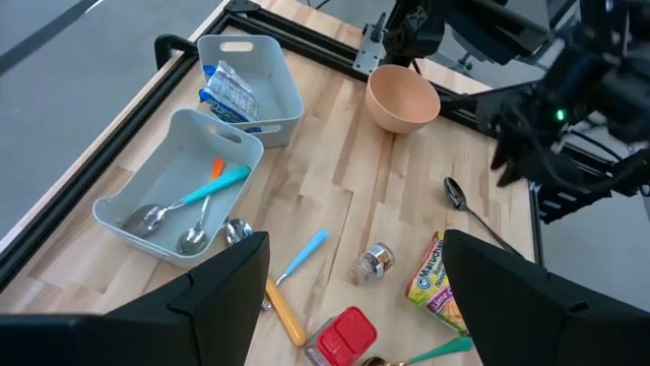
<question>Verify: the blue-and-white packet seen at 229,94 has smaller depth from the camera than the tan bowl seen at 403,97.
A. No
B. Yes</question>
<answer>B</answer>
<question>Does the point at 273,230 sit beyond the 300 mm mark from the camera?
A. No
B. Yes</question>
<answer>B</answer>
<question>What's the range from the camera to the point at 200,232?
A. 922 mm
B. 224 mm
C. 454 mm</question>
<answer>C</answer>
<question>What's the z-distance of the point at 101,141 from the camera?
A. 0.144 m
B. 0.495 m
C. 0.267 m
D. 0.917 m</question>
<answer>B</answer>
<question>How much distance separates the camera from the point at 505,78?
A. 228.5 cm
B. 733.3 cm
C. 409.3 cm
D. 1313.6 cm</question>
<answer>A</answer>
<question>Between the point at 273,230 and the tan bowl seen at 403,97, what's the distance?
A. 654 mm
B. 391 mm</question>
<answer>B</answer>
